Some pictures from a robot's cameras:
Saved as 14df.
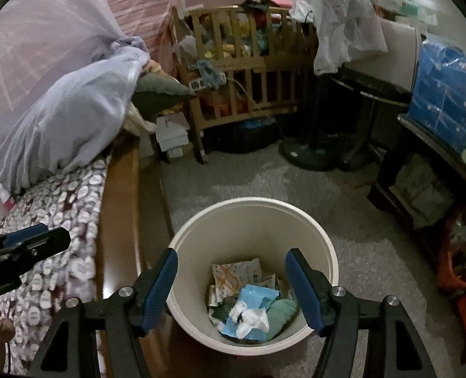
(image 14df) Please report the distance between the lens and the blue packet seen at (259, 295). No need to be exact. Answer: The blue packet seen at (259, 295) sits about 366mm away.
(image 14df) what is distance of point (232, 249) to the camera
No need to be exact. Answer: Estimated at 422mm.
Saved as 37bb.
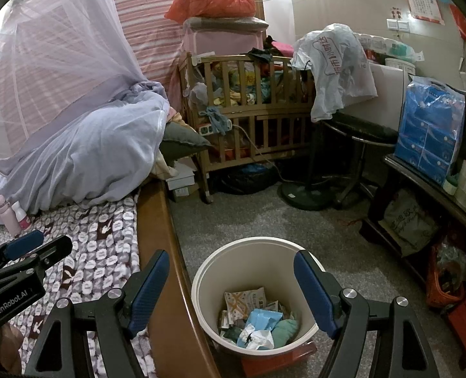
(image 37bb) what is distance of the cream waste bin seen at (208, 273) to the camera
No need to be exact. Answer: Depth: 387mm.
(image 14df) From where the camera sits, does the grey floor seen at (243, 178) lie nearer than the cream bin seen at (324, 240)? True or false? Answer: false
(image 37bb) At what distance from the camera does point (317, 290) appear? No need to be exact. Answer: 77mm.
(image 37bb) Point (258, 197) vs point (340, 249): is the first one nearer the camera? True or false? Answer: false
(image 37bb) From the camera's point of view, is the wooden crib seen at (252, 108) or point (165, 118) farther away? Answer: Probably the wooden crib seen at (252, 108).
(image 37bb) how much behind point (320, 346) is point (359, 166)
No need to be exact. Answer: Roughly 568mm farther from the camera.
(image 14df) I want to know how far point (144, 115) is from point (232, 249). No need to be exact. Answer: I'd say 370mm.
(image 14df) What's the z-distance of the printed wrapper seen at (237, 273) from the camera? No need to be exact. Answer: 427mm, roughly.
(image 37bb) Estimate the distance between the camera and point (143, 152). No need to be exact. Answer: 422mm or so.
